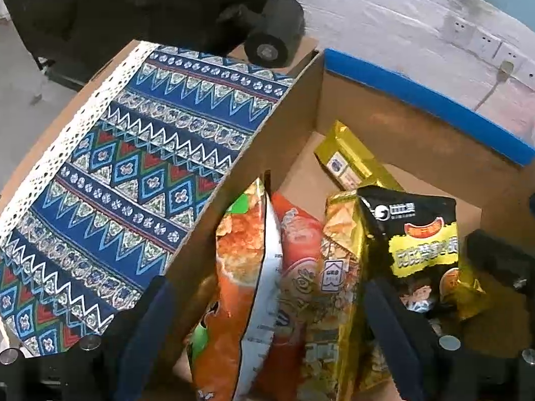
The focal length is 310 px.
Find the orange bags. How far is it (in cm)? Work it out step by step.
Location: (240, 287)
Edge pixels: (210, 307), (276, 319)
Size in pixels = √((276 - 210)² + (319 - 307)²) = 67 px
Actual size ≈ 3.7 cm
Distance = focal length × actual size / size in pixels = 310 × 3.7 / 67 = 17.1 cm
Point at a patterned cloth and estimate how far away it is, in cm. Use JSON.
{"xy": [130, 180], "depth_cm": 30.8}
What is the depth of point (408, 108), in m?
0.25
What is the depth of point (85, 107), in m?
0.34
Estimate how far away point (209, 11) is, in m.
0.60
